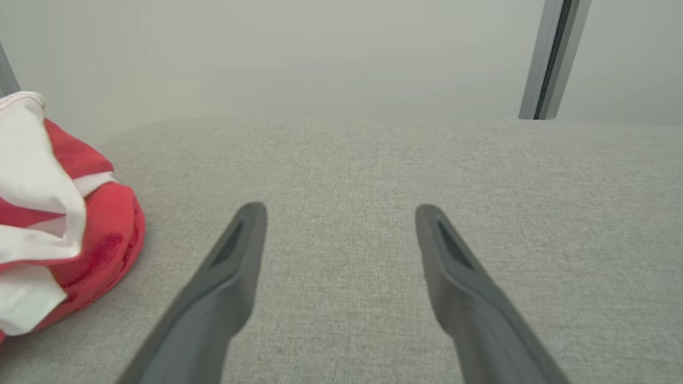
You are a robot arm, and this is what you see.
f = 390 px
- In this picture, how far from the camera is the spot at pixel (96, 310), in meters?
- 0.220 meters
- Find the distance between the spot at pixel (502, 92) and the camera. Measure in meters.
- 0.689 meters
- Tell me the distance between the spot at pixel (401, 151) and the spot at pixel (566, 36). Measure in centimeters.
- 49.3 centimeters
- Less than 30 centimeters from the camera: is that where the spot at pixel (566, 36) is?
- No
